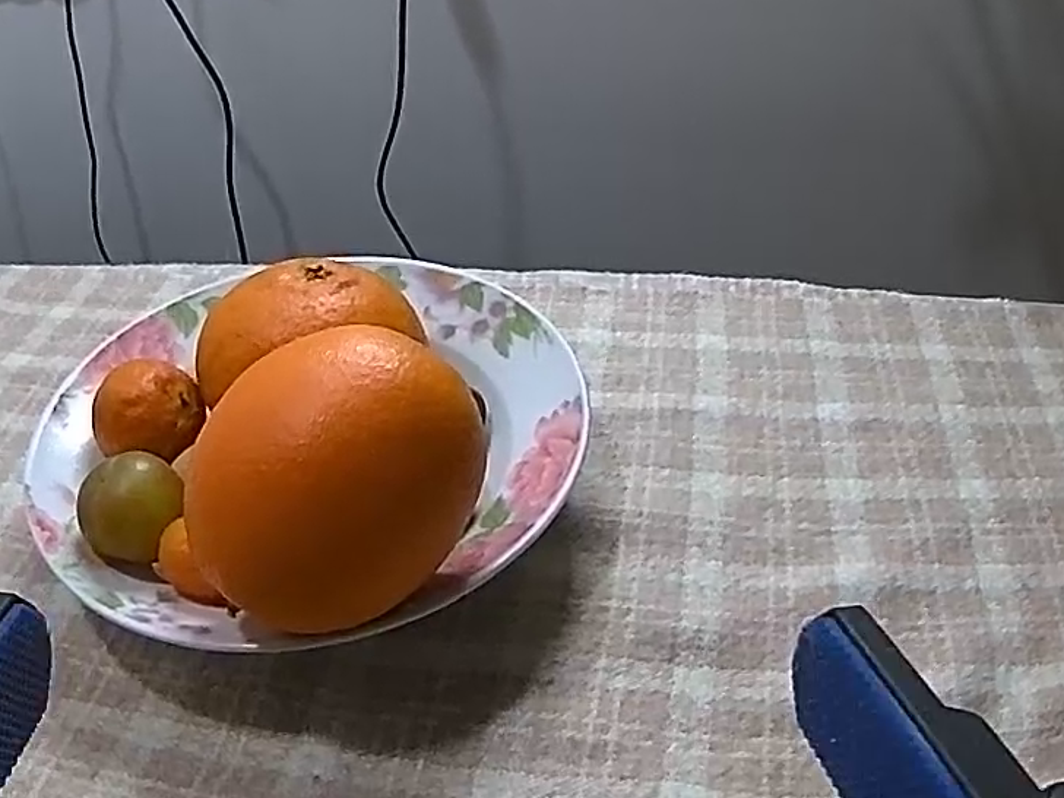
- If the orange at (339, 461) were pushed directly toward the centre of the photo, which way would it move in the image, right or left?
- Right
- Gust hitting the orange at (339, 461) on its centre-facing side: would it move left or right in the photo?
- Left
